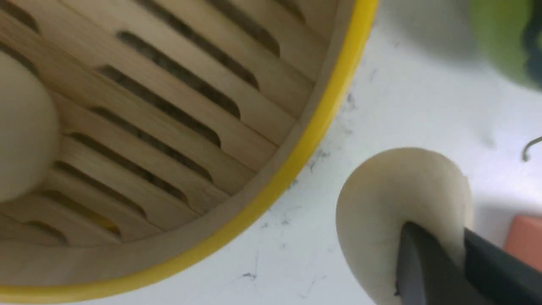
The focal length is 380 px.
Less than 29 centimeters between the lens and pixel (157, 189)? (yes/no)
Yes.
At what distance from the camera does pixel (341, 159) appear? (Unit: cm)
18.0 centimeters.
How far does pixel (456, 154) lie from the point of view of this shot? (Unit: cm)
18.3 centimeters.
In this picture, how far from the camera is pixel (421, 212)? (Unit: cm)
10.2 centimeters.
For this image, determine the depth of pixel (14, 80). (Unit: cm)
12.9 centimeters.
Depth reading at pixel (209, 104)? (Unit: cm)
14.4 centimeters.
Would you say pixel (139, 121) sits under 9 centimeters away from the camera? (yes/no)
No.
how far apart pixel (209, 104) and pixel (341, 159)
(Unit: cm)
6.9 centimeters.
